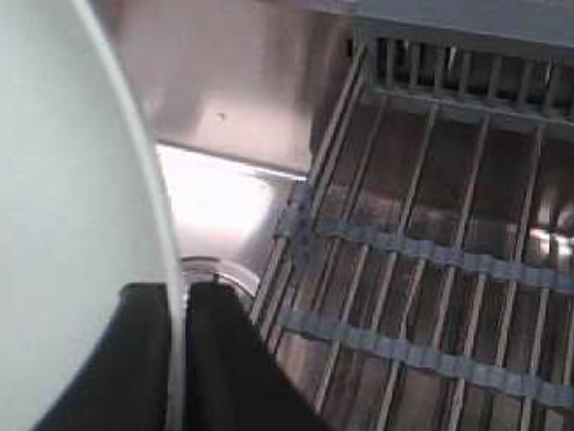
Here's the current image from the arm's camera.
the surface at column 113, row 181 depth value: 0.141m
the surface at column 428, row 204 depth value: 0.600m
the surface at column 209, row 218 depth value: 0.706m
